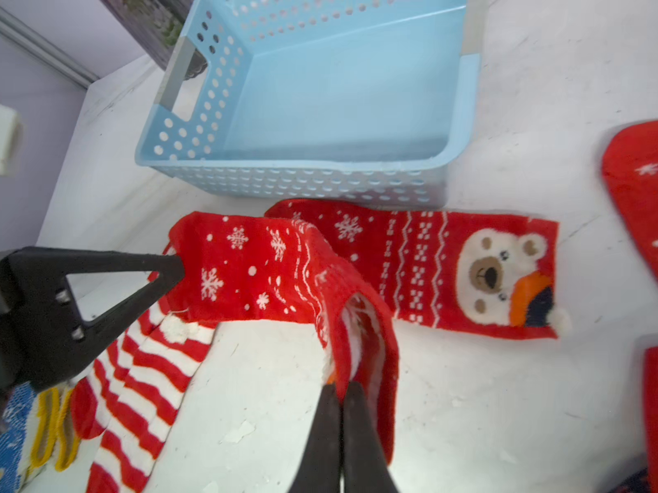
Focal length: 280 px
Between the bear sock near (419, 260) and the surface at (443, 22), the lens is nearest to the bear sock near (419, 260).
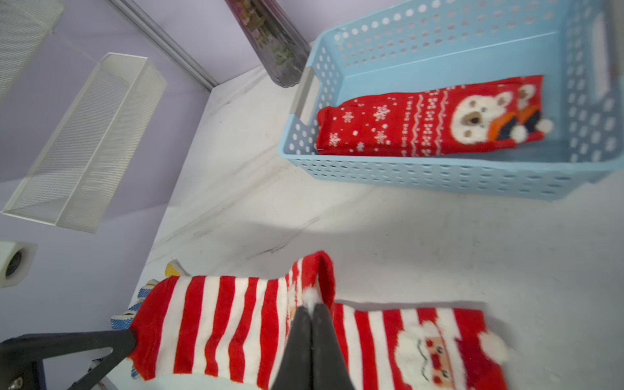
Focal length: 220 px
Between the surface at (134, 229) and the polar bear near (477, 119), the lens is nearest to the polar bear near (477, 119).
